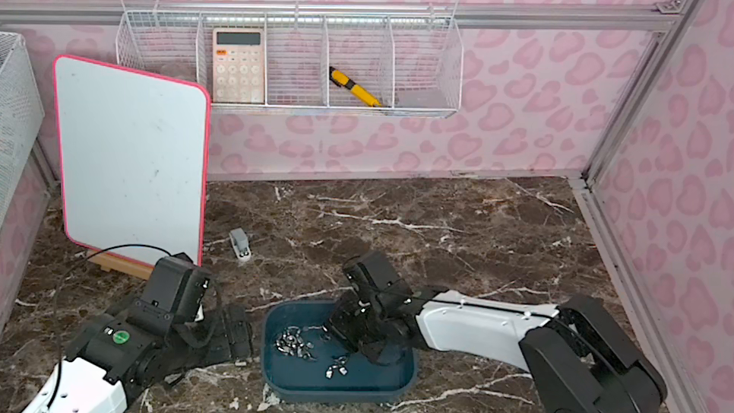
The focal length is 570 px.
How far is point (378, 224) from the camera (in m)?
1.148
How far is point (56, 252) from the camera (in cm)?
112.0
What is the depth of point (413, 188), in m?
1.218
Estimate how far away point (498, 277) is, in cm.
106.7
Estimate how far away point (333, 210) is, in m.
1.179
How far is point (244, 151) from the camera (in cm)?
122.6
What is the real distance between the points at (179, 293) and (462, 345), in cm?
32.8
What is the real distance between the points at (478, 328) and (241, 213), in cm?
65.3
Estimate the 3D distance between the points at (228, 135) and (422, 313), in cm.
64.8
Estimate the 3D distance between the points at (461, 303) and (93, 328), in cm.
40.3
